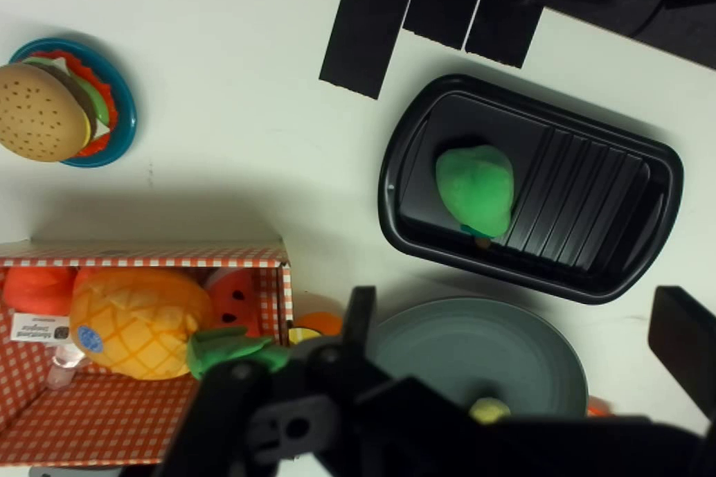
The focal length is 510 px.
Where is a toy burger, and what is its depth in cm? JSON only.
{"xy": [50, 106], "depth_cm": 34.5}
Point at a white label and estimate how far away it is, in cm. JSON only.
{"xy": [35, 328], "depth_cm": 37.5}
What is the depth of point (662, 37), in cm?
41.4
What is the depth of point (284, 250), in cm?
40.3
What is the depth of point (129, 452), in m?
0.405
